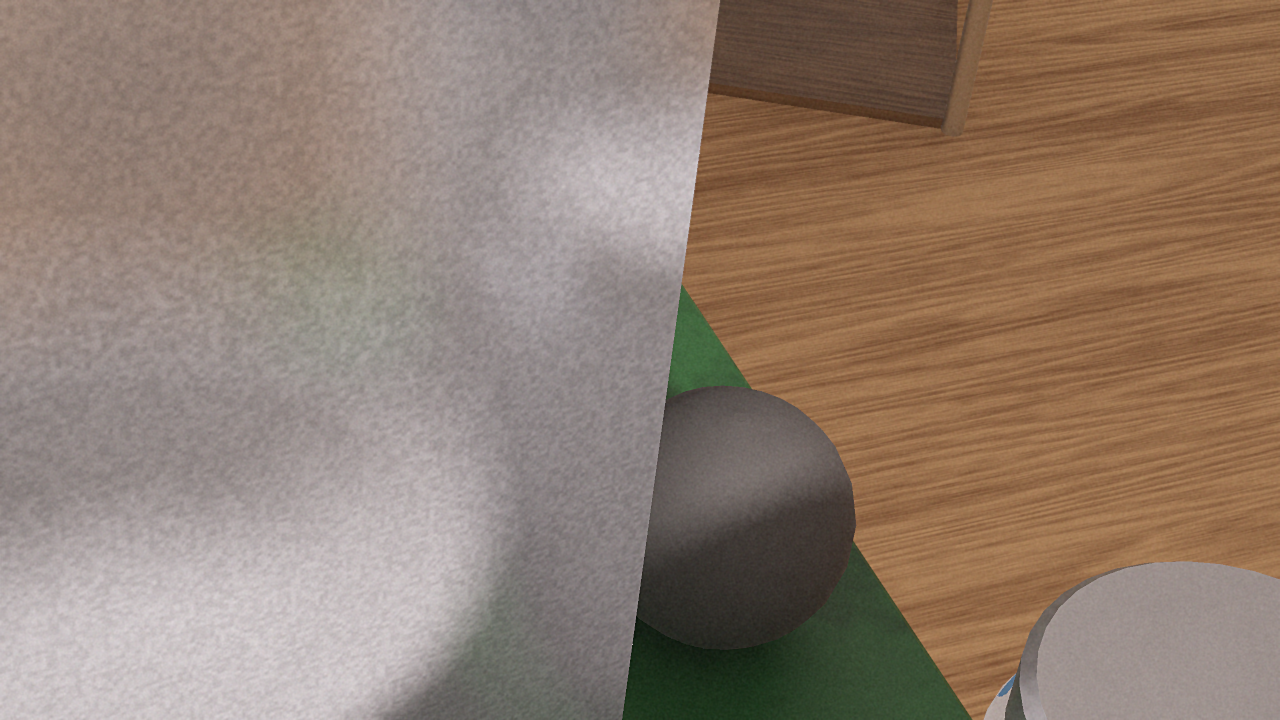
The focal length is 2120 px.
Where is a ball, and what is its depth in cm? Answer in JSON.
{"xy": [742, 520], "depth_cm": 41.4}
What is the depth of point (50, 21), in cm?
21.9
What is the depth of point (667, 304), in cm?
29.4
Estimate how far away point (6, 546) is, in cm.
25.9
